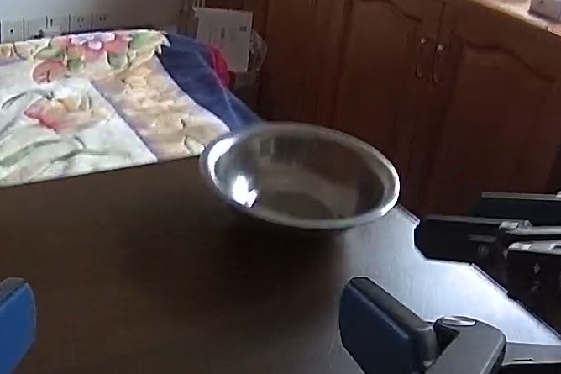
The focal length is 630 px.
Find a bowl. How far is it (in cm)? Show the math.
Pixel: (301, 181)
Edge pixels: (200, 161), (398, 191)
Span in the image = sqrt((398 - 200)**2 + (191 - 161)**2) = 200 px
Actual span ~ 12.9 cm
Depth = focal length * actual span / span in the image = 630 * 12.9 / 200 = 40.6 cm
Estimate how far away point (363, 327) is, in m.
0.120
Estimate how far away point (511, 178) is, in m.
1.210
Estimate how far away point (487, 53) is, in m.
1.226
